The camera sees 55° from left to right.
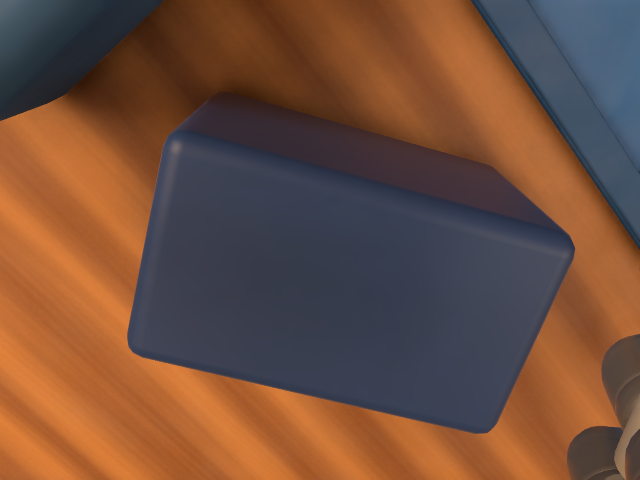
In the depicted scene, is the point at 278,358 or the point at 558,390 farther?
the point at 558,390

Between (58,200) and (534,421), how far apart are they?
30.2 centimetres

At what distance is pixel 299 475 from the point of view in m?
0.385

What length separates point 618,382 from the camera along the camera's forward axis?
149 millimetres

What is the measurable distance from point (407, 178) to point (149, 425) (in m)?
0.240

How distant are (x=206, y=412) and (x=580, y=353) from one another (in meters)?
0.223

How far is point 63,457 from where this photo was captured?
37.8 centimetres

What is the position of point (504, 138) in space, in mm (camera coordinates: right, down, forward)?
(93, -51, 309)

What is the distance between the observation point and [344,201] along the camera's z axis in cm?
20.5

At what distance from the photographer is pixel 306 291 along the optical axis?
0.217 metres

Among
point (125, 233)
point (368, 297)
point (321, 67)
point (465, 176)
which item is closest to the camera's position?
point (368, 297)

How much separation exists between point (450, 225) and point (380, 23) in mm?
127

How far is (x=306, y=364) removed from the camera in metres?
0.228

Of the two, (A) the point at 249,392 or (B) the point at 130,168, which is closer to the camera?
(B) the point at 130,168

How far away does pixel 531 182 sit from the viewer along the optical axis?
0.318 meters

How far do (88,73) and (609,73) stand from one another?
0.249m

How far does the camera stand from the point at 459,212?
0.689ft

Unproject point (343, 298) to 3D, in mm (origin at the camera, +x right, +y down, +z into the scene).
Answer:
(8, 21, 218)

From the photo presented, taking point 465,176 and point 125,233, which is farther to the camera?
point 125,233

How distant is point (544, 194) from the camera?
1.050 feet

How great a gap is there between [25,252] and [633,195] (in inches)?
12.52

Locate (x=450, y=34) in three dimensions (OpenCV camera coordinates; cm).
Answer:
(6.2, -9.8, 29.1)

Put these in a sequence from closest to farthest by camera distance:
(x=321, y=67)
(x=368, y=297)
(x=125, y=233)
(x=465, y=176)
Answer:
(x=368, y=297) < (x=465, y=176) < (x=321, y=67) < (x=125, y=233)
